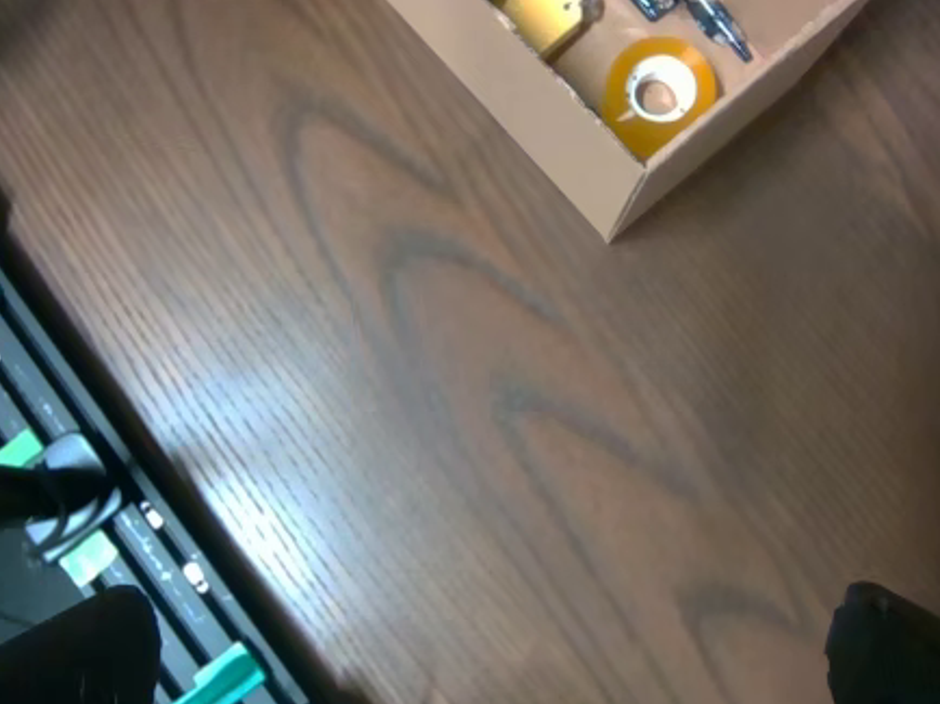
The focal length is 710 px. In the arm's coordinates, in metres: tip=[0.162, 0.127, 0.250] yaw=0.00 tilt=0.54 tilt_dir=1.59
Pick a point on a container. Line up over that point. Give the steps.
Container: at (748, 94)
Going straight down, the gripper lands at: (491, 508)
Gap right in the image ≈ 0.101 m
Gap up in the image ≈ 0.166 m
Image right, in the arm's axes = (cos(yaw), sin(yaw)) = (cos(0.00), sin(0.00)) = (1.000, 0.000)
Image up, in the arm's axes = (-sin(yaw), cos(yaw)) = (0.000, 1.000)
Move = gap right × image right + gap up × image up = 0.101 × (1.000, 0.000) + 0.166 × (0.000, 1.000) = (0.101, 0.166) m
Goal = tip + move = (0.162, 0.127) + (0.101, 0.166) = (0.263, 0.293) m
Distance to move = √(0.101² + 0.166²) = 0.194 m
Lined up before the move (within 0.02 m)? 0.194 ≥ 0.02, so no
